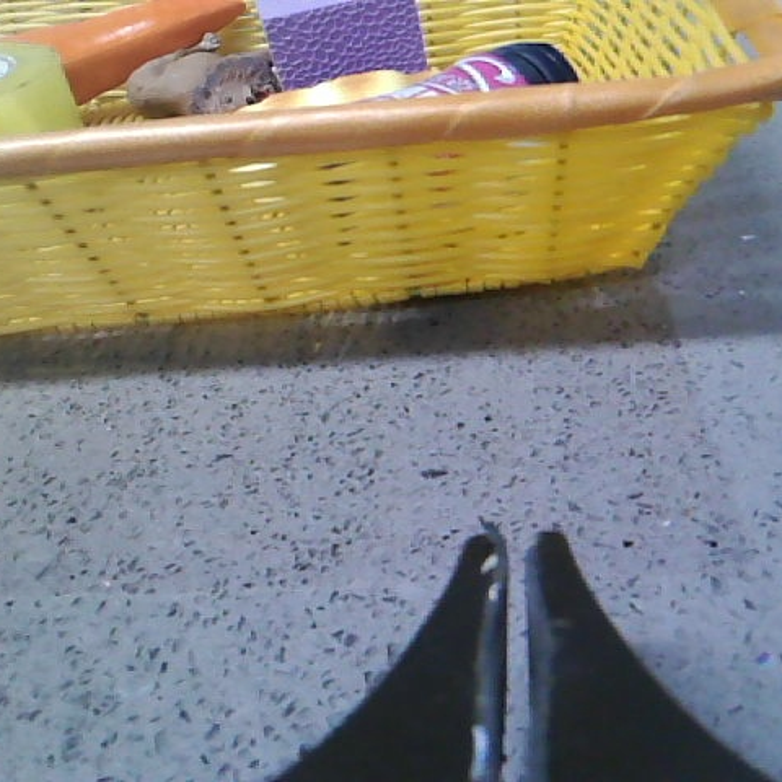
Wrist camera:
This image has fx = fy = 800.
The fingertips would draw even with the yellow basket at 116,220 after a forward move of 9.7 cm.
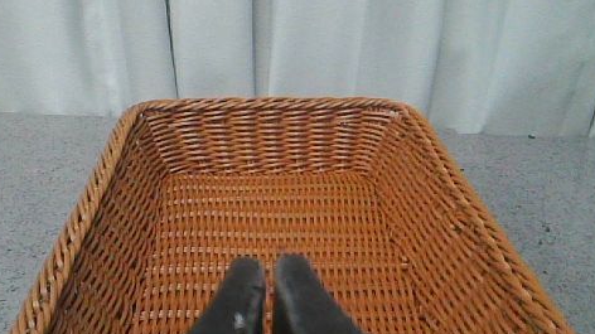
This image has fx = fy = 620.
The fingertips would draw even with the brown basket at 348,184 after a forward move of 36.3 cm.
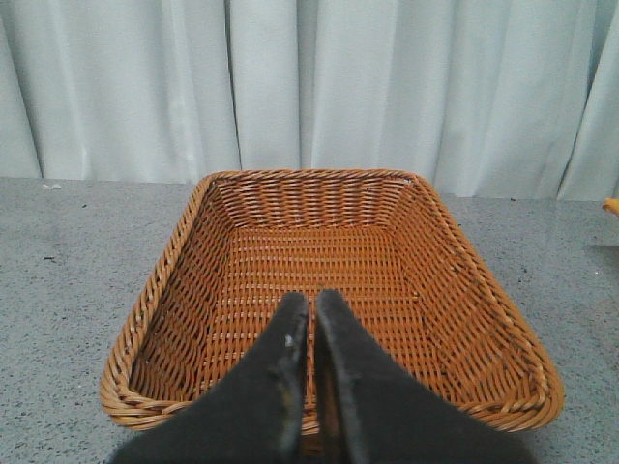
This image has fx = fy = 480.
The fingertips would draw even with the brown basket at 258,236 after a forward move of 36.3 cm.
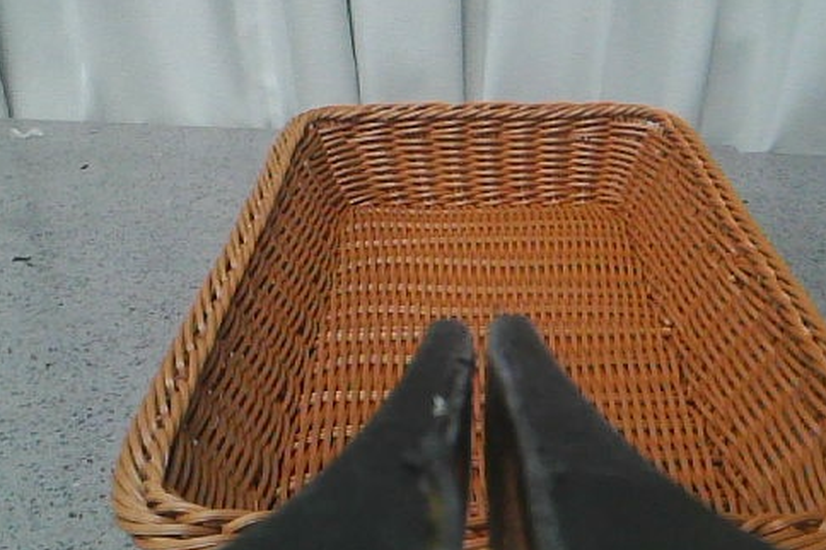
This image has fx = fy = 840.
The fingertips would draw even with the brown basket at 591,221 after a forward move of 36.6 cm.
